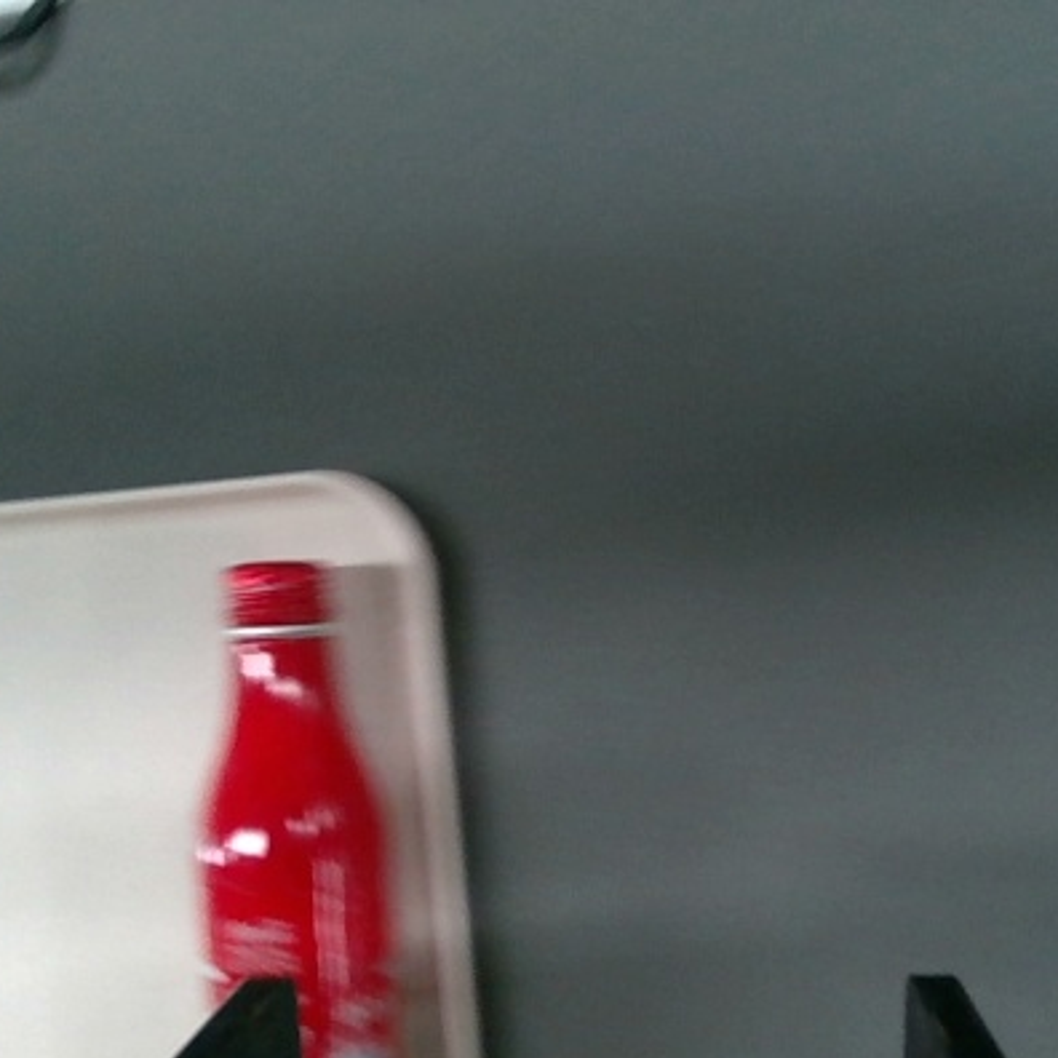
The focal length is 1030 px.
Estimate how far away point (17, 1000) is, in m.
0.333
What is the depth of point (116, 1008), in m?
0.329
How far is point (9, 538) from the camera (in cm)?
33.2
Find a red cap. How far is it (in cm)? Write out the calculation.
Pixel: (273, 594)
Opposite edges: (228, 594), (324, 594)
Span in pixels = 324 - 228 = 96 px
Physical span ~ 2.6 cm
Depth = focal length * physical span / span in pixels = 1030 * 2.6 / 96 = 27.9 cm
